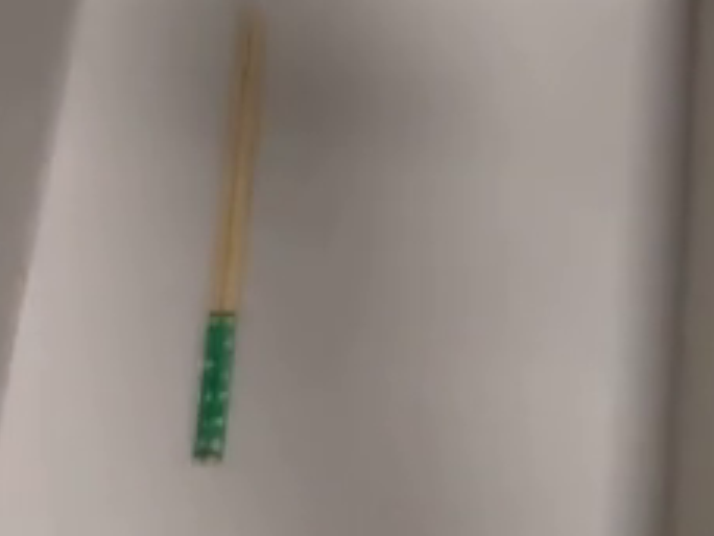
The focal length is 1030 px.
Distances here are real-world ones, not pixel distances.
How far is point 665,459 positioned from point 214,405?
0.21 metres

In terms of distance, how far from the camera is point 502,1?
521mm

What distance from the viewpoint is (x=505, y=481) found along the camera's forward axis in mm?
495

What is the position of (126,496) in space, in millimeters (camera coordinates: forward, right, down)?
(497, -113, 112)

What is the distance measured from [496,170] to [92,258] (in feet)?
0.69

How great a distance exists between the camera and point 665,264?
20.16 inches

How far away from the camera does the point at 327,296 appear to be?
20.52 inches

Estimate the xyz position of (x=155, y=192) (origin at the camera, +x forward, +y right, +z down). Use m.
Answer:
(0.529, -0.105, -0.038)

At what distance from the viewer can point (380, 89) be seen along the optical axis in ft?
1.73

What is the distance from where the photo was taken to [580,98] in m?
0.52

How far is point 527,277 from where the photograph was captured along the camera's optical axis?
1.693 ft

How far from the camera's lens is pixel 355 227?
52.6cm

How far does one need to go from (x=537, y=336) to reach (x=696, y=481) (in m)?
0.10

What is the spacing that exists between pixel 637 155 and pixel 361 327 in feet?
0.52

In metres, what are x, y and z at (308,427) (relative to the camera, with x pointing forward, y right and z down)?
(0.503, -0.024, 0.078)

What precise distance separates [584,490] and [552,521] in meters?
0.02

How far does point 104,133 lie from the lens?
1.723 ft

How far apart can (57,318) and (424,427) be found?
7.53 inches
